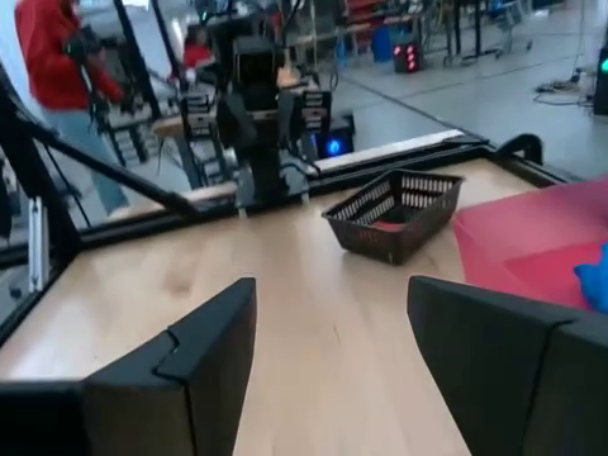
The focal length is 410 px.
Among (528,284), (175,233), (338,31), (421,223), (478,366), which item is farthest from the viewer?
(338,31)

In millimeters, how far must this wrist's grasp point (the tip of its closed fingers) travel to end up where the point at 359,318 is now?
298

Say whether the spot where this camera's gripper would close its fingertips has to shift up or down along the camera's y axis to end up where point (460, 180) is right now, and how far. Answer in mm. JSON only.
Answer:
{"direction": "up", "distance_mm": 76}

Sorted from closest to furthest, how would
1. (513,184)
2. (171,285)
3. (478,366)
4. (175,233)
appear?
(478,366) < (171,285) < (513,184) < (175,233)

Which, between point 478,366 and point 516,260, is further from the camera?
point 516,260

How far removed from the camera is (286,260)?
524mm

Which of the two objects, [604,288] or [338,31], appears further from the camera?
[338,31]

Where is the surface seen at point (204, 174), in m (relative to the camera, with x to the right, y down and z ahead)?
(-0.491, -0.266, 2.017)

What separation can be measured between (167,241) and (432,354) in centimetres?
61.4

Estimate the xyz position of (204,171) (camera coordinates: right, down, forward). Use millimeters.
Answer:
(-491, -278, 2017)

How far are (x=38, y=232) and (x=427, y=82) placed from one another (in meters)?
4.787

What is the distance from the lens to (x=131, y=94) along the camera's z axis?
2.021 meters

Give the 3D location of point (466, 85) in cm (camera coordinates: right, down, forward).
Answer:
(184.9, -162.0, 465.9)

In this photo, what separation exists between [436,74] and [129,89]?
12.611ft

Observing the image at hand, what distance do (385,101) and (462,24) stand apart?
5.074 ft

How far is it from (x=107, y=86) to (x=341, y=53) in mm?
3593

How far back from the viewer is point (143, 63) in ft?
6.372

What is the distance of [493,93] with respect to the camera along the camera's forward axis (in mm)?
4168

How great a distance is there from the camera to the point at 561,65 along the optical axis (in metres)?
4.148

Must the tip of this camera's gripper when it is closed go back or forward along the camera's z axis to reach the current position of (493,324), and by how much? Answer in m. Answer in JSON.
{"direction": "back", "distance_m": 0.035}

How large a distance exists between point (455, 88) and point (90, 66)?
3.944 meters

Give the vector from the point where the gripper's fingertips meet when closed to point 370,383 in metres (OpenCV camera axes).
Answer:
(0.044, 0.105, 0.216)

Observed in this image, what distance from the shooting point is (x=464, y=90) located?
14.832ft

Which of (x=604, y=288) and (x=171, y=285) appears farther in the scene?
(x=171, y=285)

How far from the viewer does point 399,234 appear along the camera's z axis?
436 millimetres

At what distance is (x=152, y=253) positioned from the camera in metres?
0.630

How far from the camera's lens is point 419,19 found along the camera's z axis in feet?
16.114
